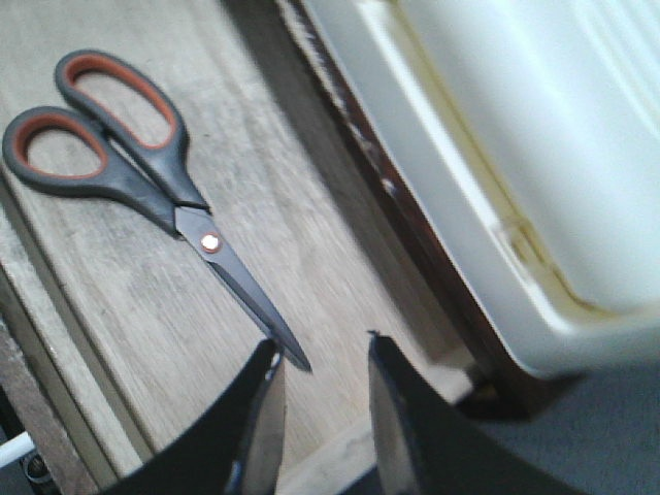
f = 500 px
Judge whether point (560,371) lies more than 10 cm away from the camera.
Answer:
Yes
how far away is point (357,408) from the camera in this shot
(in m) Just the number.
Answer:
0.252
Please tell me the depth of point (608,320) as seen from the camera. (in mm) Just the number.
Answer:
149
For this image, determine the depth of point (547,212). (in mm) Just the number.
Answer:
144
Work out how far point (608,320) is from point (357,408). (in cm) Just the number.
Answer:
13.8
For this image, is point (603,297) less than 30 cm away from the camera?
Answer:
Yes
